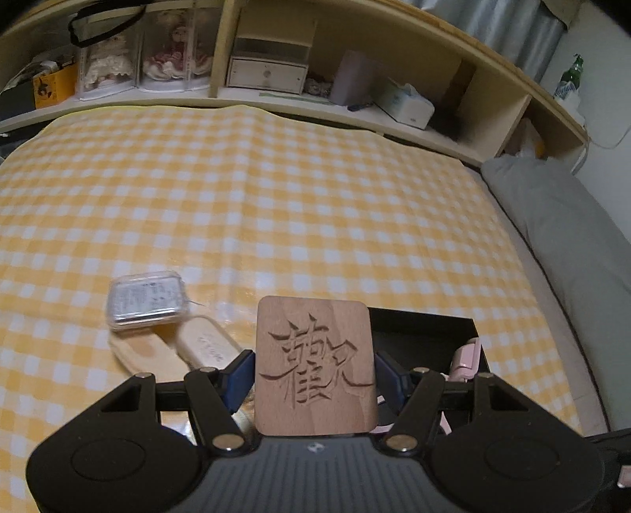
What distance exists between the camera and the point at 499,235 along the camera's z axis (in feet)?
1.608

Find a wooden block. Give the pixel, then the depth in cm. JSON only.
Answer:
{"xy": [313, 364], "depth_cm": 12.2}

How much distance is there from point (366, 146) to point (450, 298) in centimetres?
33.0

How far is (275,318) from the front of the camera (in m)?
0.130

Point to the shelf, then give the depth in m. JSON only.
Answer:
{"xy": [276, 98], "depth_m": 0.518}

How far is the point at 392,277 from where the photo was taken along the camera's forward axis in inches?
13.83

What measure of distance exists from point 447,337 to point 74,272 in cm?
38.9

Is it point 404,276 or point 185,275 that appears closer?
point 185,275

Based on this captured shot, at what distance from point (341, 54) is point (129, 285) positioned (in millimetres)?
731

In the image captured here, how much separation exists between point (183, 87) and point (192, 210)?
0.377m

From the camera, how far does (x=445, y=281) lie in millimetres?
371

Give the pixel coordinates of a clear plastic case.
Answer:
(146, 301)

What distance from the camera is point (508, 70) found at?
1.357ft

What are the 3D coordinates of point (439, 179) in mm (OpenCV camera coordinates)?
(250, -218, 527)

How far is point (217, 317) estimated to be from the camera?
26.7 cm

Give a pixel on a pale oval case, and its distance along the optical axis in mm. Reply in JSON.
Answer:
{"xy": [206, 343], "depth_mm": 216}

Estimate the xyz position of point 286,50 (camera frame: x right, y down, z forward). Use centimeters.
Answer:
(-6.1, -52.5, 49.2)

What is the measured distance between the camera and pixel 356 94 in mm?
575

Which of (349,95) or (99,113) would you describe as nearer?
(99,113)

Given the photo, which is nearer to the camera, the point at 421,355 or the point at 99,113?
the point at 421,355

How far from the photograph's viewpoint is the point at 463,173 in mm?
571
